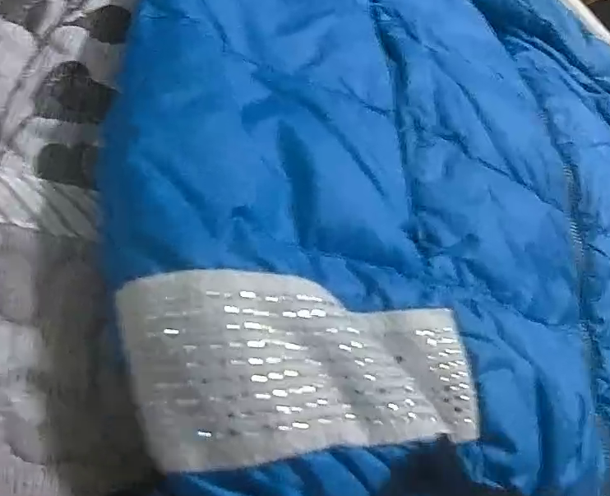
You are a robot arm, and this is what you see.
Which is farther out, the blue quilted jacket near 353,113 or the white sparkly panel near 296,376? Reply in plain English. Looks like the blue quilted jacket.
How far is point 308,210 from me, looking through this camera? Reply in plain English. Approximately 13.4 centimeters.
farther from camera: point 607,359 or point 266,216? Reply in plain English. That's point 607,359.
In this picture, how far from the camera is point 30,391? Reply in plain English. Close to 10.1 centimeters.
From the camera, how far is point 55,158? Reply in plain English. I'd estimate 12.9 centimeters.
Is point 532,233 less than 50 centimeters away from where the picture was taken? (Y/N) Y
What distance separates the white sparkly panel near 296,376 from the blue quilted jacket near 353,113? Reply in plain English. My estimate is 9.5 centimeters.
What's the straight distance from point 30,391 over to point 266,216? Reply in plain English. Estimated: 7.1 centimeters.
